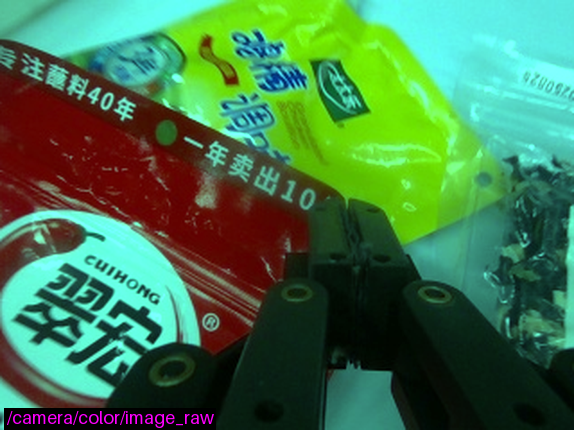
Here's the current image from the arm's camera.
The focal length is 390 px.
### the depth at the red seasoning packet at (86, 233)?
roughly 12.4 cm

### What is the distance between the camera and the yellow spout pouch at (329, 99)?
roughly 17.1 cm

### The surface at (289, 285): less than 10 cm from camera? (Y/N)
Y

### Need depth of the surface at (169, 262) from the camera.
roughly 11.6 cm

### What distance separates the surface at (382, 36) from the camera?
roughly 19.0 cm

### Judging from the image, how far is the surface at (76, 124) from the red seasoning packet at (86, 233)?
roughly 3.5 cm

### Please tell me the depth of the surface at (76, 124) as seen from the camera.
roughly 12.5 cm

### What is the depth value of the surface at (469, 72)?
roughly 18.5 cm

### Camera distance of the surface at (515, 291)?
roughly 12.4 cm

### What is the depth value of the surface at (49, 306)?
roughly 13.2 cm

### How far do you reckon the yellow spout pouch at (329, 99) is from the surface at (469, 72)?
roughly 7.4 cm

